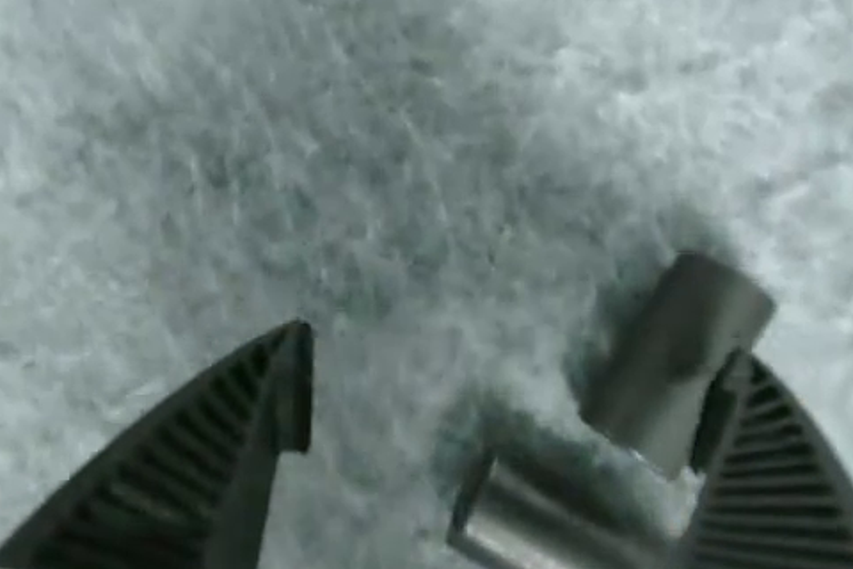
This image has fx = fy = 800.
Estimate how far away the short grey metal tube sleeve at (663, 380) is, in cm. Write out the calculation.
Physical size ≈ 3.4 cm
Opposite edges: (627, 447), (728, 265)
Apparent size = sqrt((728 - 627)^2 + (447 - 265)^2) = 208 px
Distance from the camera = focal length * physical size / apparent size = 800 * 3.4 / 208 = 13.1 cm
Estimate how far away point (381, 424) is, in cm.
14.3
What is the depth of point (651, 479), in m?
0.139
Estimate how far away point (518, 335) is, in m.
0.144
